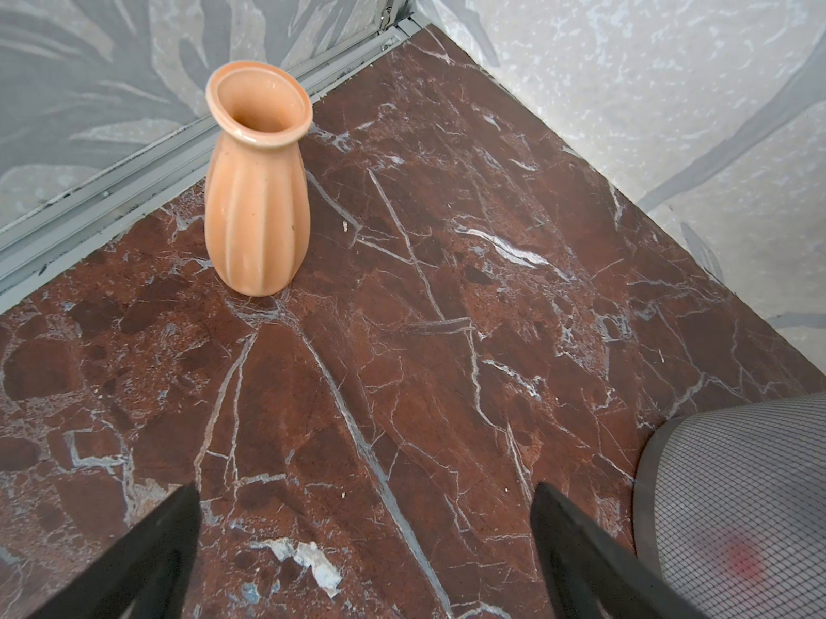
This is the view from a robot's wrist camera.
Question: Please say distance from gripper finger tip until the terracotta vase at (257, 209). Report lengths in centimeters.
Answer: Around 12 cm, I'd say.

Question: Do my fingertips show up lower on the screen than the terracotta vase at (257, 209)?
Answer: Yes.

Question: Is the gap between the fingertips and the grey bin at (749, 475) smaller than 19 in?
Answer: Yes

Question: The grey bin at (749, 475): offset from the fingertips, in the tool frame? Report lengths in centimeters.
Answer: Move 24 cm right, 10 cm down and 9 cm forward.

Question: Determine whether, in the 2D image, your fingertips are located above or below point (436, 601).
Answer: The fingertips appear above point (436, 601) in the 2D image.

